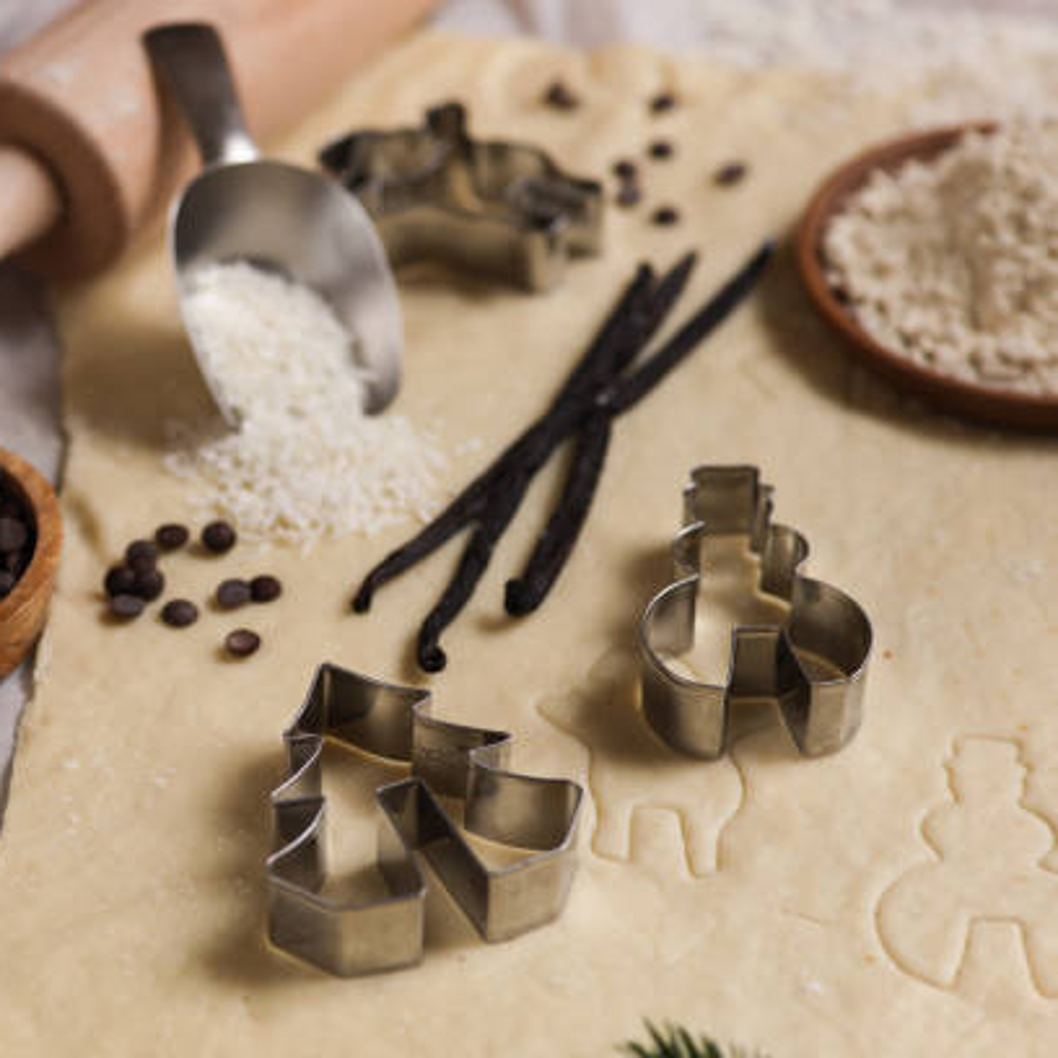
Estimate the distance from the camera to the metal flour scoop. (in centimeters) Number only.
63.0
in the picture how much farther away the point at (888, 418) is than the point at (143, 820)
(in centimeters) Number only.
8.0
how far between the metal flour scoop @ (273, 216) and the vanilla bean pod @ (545, 447)
(in centimeters) Number only.
9.7
camera to the vanilla bean pod @ (545, 447) distance pls
(in centimeters) Number only.
59.6
Using depth, how far is the point at (164, 76) from the point at (143, 820) (centimeters)? Number only.
22.1
Could you work out the distance between the point at (888, 418) and the point at (569, 571) (centimeters)? Number only.
9.8
